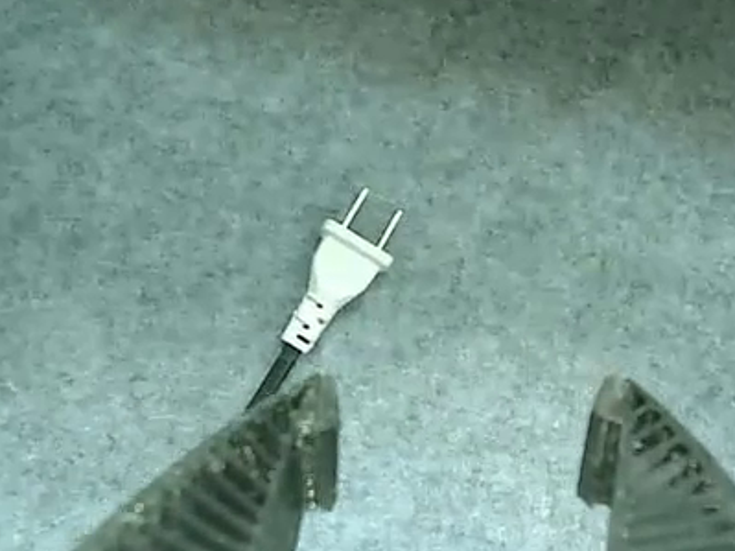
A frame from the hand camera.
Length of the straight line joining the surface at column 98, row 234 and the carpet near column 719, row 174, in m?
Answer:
Approx. 0.215 m.
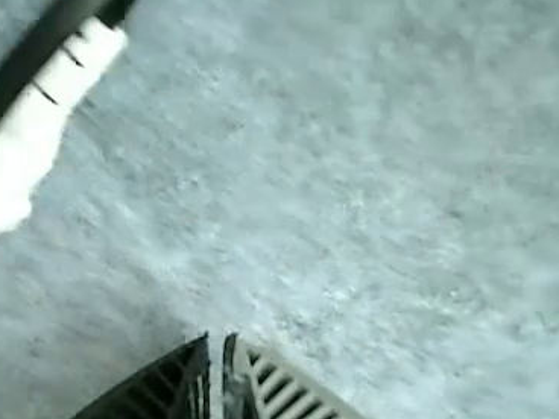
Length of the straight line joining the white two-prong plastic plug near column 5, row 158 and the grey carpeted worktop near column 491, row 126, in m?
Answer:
Approx. 0.080 m.
